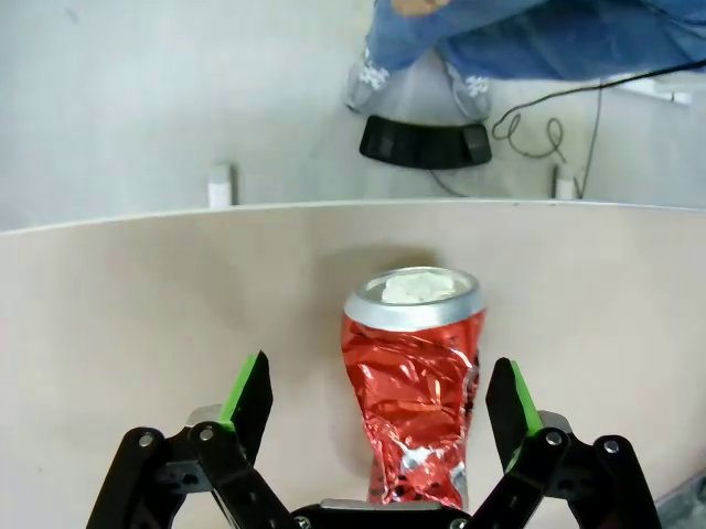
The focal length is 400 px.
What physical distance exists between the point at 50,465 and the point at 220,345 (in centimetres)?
15.7

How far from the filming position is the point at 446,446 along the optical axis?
133mm

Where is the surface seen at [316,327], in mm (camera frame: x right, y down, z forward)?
(-16, 25, 170)

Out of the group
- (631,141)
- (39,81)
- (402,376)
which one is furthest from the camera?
(631,141)

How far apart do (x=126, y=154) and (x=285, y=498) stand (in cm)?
95.9

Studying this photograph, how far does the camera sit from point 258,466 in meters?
0.187

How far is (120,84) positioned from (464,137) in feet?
2.864

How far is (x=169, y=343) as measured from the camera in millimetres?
163

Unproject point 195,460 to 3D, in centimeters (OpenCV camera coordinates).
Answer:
(-4.1, 5.0, 9.1)

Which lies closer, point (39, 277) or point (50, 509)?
point (39, 277)

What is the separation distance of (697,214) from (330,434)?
0.256 m

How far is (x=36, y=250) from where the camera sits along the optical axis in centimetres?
14.3

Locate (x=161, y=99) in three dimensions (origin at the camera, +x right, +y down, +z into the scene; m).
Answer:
(-0.472, -0.422, 0.848)

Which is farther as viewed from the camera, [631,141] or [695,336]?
[631,141]

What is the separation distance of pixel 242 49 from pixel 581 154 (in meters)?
0.969

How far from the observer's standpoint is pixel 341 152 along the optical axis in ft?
3.068

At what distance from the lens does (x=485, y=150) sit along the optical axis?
904mm

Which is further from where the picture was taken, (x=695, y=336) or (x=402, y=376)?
(x=695, y=336)

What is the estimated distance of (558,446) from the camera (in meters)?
0.089

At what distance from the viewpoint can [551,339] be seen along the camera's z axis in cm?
18.8

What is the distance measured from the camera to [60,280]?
5.85 inches

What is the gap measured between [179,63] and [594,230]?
0.982 m

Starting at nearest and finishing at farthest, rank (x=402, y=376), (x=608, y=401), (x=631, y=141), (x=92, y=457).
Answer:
(x=402, y=376)
(x=92, y=457)
(x=608, y=401)
(x=631, y=141)
